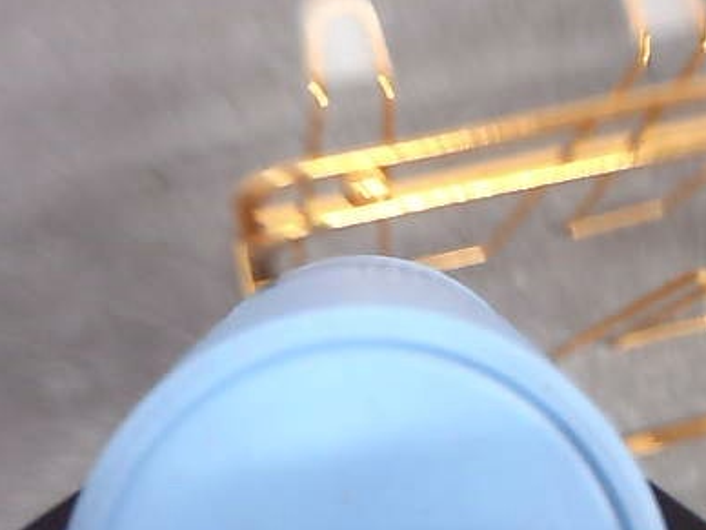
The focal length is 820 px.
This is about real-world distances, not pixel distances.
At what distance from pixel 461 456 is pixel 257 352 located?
22 millimetres

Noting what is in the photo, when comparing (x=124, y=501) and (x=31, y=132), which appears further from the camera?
(x=31, y=132)

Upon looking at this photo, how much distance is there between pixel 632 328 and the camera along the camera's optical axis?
1.110 ft

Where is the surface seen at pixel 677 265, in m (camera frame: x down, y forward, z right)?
(0.000, 0.348, 0.137)

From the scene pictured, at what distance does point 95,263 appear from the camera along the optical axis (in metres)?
0.337

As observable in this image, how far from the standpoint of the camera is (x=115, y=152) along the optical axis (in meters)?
0.353

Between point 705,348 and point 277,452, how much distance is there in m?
0.302

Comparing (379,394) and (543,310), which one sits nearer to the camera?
(379,394)

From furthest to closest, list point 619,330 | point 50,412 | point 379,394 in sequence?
point 619,330, point 50,412, point 379,394

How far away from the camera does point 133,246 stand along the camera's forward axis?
34.0 centimetres

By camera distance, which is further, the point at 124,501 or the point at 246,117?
the point at 246,117

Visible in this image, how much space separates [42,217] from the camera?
343mm

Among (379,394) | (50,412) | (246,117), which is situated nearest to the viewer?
(379,394)

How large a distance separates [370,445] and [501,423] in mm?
13

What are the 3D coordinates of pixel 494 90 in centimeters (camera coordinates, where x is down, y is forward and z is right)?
(-7.9, 37.3, 6.3)

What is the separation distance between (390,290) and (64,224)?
279mm

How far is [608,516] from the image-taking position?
79 millimetres

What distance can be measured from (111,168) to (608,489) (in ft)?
1.004

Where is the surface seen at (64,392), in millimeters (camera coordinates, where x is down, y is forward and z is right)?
(49, 320, -111)

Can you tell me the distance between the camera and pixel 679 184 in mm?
361

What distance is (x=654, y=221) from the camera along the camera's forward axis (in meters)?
0.355

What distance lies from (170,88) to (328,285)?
0.291m

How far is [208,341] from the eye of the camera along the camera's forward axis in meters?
0.085
